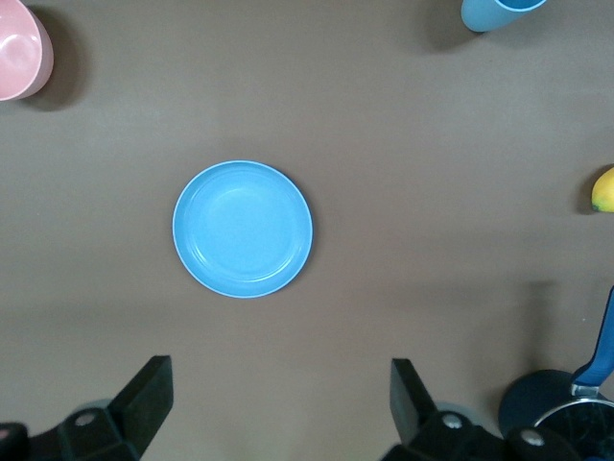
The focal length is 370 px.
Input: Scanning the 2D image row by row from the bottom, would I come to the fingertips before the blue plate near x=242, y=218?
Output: yes
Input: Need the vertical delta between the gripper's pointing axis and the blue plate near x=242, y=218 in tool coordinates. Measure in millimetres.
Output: up by 35 millimetres
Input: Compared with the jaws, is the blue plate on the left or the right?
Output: left
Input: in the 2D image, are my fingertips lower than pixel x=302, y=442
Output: no
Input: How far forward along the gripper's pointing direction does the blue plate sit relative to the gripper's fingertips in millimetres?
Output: 387 millimetres
